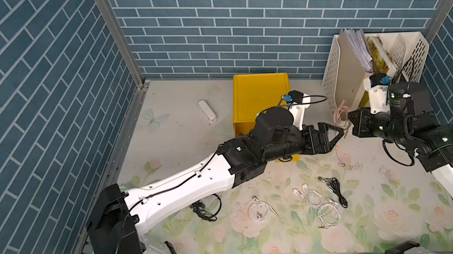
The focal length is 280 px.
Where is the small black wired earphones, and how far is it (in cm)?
(333, 183), 92.2 cm
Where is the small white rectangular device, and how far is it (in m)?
(209, 112), 1.083 m
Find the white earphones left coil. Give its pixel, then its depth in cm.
(258, 210), 86.6 cm
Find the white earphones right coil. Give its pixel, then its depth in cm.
(329, 214), 85.8 cm
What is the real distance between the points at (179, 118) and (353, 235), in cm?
73.7
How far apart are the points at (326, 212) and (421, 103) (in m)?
0.500
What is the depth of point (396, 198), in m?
0.902
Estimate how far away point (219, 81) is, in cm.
124.3
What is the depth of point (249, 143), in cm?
57.1
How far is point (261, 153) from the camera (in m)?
0.544
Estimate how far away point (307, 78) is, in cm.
128.1
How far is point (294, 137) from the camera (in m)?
0.606
